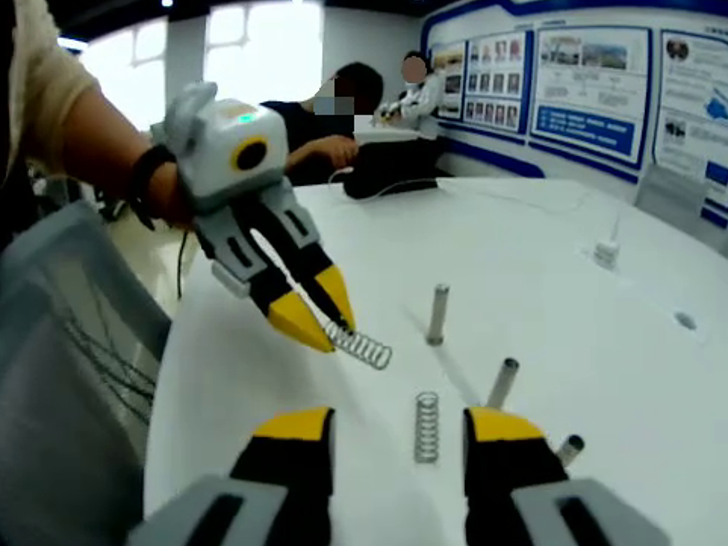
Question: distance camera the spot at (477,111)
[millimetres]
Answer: 3122

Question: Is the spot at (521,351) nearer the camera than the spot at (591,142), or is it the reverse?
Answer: spot at (521,351)

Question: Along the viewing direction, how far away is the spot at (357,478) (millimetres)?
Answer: 167

